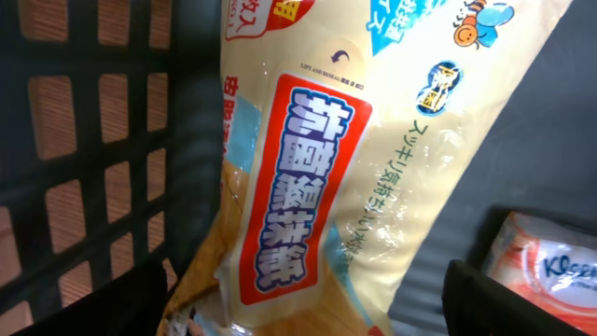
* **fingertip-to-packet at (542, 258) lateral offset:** 4 inches to the right
